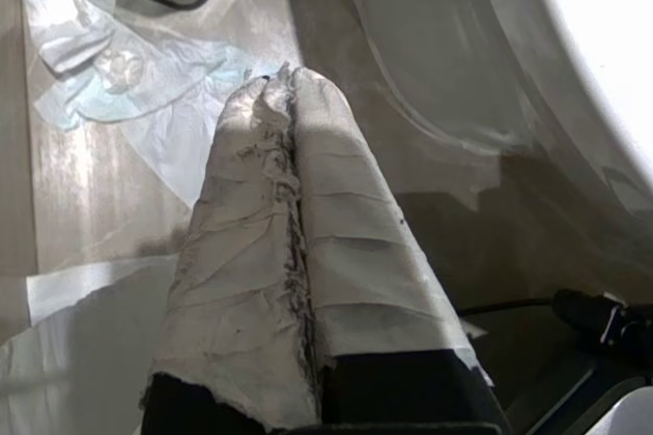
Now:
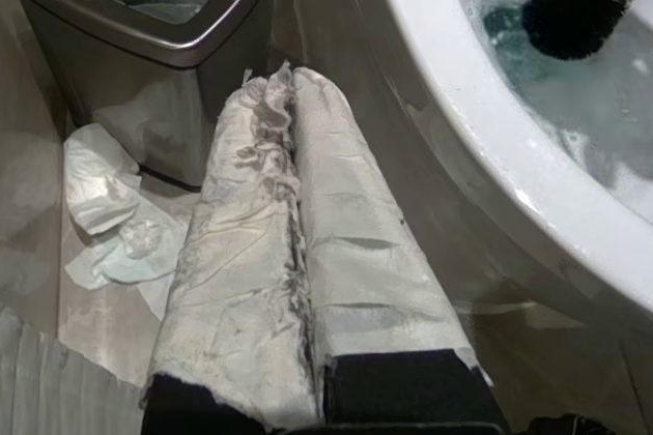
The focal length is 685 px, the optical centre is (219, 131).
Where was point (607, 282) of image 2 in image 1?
out of view
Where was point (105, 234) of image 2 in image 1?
[76, 68]
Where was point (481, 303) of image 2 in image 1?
[510, 144]
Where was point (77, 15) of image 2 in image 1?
out of view
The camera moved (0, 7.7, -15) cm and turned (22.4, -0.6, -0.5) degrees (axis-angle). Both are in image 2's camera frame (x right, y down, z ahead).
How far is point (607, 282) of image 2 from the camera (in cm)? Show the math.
Same point in image 1: out of view, so can't triangulate
Estimated depth: about 35.1 cm
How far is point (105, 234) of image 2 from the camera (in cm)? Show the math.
Same point in image 1: (76, 68)
Lens distortion: small
Without the rotation = (76, 68) rotated by (-22.4, 0.6, 0.5) degrees = (77, 341)
Parallax in y = 341 - 234 = 107 px
Pixels from centre = 341 - 131 = 210 px
Depth = (focal length * move down - pixels from centre * move ahead) / parallax = (685 * 7.7 - 210 * (-15)) / 107 = (5274.5 - (-3150)) / 107 = 8424.5 / 107 = 78.7 cm
